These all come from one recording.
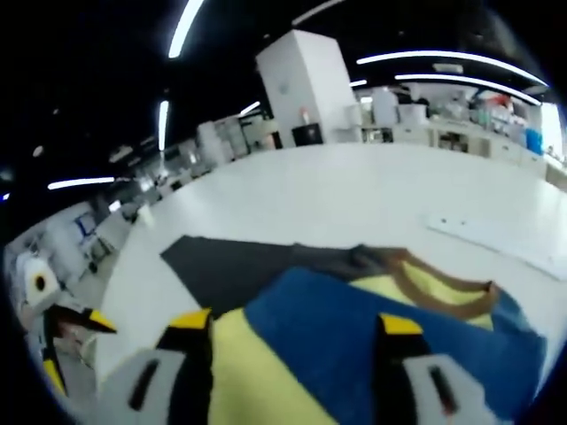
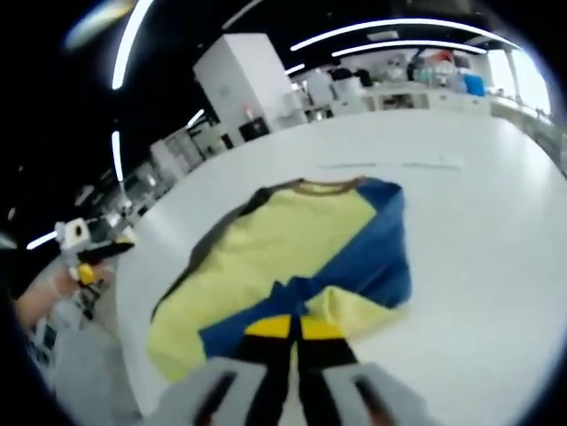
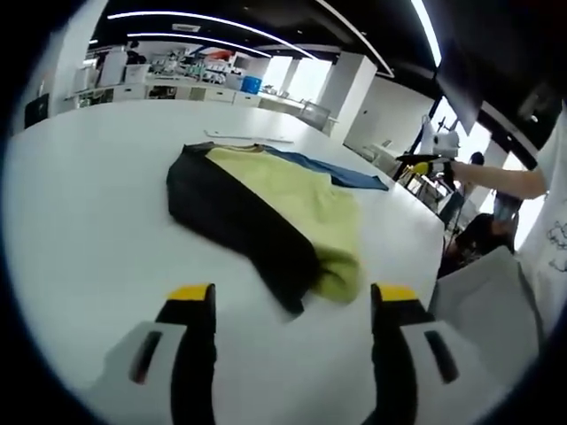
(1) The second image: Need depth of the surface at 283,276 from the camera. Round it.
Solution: About 20 cm
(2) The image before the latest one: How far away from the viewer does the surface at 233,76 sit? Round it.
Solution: About 200 cm
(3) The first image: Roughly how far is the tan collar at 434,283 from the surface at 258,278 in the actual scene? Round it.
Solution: About 20 cm
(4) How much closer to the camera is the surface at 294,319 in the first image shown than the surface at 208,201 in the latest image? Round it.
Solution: 5 cm
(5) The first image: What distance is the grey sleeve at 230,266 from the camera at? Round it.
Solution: About 26 cm
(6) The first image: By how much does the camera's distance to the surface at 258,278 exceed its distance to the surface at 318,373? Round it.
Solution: About 11 cm
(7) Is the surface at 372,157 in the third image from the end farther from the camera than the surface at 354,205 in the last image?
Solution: Yep
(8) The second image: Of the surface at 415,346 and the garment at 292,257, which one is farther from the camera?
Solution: The garment at 292,257
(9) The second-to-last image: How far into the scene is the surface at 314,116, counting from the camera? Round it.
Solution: About 278 cm
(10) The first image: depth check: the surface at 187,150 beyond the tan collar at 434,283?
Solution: Yep
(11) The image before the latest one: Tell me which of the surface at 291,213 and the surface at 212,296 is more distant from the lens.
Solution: The surface at 291,213
